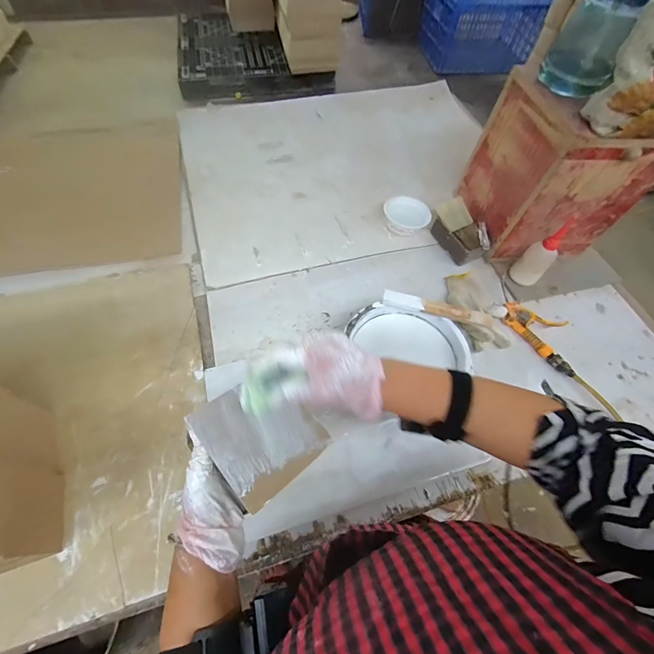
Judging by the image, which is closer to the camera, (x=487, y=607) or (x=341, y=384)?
(x=487, y=607)

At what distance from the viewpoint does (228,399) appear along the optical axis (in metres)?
0.35

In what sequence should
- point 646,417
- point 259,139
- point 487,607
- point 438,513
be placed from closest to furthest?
point 487,607 → point 646,417 → point 438,513 → point 259,139

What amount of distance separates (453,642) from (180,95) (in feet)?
9.72

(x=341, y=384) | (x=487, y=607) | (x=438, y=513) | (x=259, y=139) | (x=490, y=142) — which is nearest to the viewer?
(x=487, y=607)

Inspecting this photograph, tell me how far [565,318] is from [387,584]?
2.425 feet

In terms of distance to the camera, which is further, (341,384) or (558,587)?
(341,384)

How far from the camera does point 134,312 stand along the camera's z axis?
690 millimetres

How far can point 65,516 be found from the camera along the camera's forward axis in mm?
519

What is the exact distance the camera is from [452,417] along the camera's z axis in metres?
0.33

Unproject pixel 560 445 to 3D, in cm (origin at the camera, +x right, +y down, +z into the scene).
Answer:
(20.4, 10.3, 29.7)

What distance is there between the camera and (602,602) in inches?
7.46

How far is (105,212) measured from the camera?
877 millimetres

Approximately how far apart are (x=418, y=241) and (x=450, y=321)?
0.30 metres

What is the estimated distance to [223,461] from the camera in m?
0.32

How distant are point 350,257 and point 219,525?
0.60 m

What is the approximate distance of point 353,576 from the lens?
10.87 inches

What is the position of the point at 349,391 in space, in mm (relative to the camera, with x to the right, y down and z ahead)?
(22, 63, 330)

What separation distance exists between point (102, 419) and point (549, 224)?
3.095 ft

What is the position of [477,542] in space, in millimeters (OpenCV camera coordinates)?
(113, 161, 254)

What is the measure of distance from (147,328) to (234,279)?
0.20 meters

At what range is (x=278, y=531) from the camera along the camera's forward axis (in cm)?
52.5
